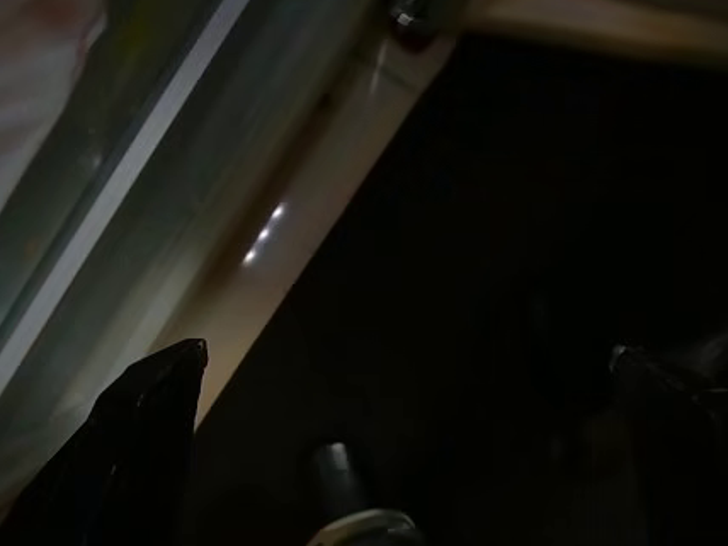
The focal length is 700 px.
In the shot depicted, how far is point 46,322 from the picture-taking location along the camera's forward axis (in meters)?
0.343

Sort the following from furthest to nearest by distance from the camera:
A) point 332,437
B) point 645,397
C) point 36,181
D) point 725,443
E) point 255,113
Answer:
point 332,437 → point 255,113 → point 36,181 → point 645,397 → point 725,443

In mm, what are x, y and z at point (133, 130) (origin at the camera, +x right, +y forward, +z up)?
(-114, 341, 71)

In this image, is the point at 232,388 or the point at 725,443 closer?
the point at 725,443

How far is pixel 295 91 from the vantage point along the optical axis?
54.2 cm

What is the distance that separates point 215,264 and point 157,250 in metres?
0.116

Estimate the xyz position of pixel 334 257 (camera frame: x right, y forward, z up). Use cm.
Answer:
(-2.7, 62.7, 1.4)

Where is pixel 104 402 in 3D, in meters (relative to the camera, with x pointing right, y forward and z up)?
(-0.032, 0.085, -0.016)

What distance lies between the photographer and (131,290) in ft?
1.636

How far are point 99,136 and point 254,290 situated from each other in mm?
294

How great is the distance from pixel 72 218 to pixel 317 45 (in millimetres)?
272

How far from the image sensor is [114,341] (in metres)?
0.526

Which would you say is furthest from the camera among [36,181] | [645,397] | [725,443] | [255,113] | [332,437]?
[332,437]

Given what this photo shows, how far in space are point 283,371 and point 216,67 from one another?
32.7cm

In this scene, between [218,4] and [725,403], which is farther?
[218,4]

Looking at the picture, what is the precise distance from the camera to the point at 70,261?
33.6 centimetres

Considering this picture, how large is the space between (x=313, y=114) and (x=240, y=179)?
0.381ft

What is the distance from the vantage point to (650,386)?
9.9 centimetres

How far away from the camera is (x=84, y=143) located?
33.8cm

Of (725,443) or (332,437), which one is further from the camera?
(332,437)

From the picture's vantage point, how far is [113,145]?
1.117ft

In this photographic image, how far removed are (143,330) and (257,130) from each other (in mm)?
179

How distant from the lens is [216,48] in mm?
343
